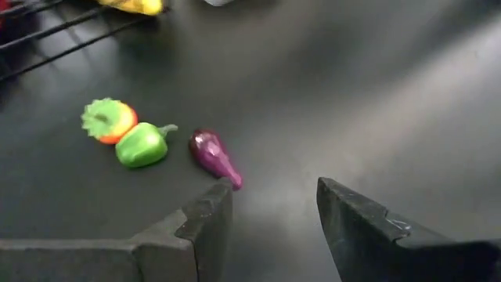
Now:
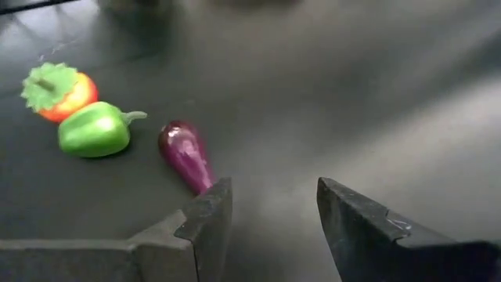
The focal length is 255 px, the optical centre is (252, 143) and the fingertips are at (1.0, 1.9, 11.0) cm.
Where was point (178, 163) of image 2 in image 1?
[209, 161]
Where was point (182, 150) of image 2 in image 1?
[210, 151]
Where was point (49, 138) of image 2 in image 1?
[110, 156]
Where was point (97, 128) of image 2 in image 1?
[144, 143]
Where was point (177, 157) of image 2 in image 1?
[207, 157]
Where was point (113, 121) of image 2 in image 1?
[154, 136]
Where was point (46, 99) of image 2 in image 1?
[103, 128]
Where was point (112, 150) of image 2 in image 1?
[156, 157]
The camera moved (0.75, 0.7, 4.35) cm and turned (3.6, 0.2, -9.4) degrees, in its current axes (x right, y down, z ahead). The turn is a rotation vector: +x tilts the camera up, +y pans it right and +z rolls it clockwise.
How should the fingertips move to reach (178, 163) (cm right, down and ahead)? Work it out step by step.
In image 1: (209, 161)
Lens distortion: small
Without the rotation = (209, 161) rotated by (-3.6, -0.2, 9.4) degrees = (204, 170)
Disparity in x = 204 - 178 = 26 px
Pixels from centre = 204 - 252 = -48 px
Depth = (focal length × move right - pixels from centre × move ahead) / disparity = (255 × 0.75 - (-48) × 4.35) / 26 = (191.25 - (-208.8)) / 26 = 400.05 / 26 = 15.4 cm
Right of the camera = (x - centre x) × depth / focal length = (178 - 252) × 15.4 / 255 = -4.5 cm
Down from the camera = (y - centre y) × depth / focal length = (163 - 143) × 15.4 / 255 = 1.2 cm
From the fingertips = (right, down, depth) - fingertips = (-4.5, 1.2, 15.4) - (1.0, 1.9, 11.0) = (-5.5, -0.7, 4.4) cm
Would the fingertips close on that exact spot? no
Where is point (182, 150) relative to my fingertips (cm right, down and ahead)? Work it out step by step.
In image 1: (210, 151)
Lens distortion: small
Without the rotation = (210, 151) rotated by (-3.6, -0.2, 9.4) degrees = (207, 160)
Disparity in x = 207 - 182 = 25 px
Pixels from centre = 207 - 252 = -45 px
Depth = (focal length × move right - pixels from centre × move ahead) / disparity = (255 × 0.75 - (-45) × 4.35) / 25 = (191.25 - (-195.75)) / 25 = 387 / 25 = 15.5 cm
Right of the camera = (x - centre x) × depth / focal length = (182 - 252) × 15.5 / 255 = -4.3 cm
Down from the camera = (y - centre y) × depth / focal length = (150 - 143) × 15.5 / 255 = 0.4 cm
From the fingertips = (right, down, depth) - fingertips = (-4.3, 0.4, 15.5) - (1.0, 1.9, 11.0) = (-5.3, -1.5, 4.5) cm
Would the fingertips close on that exact spot? no
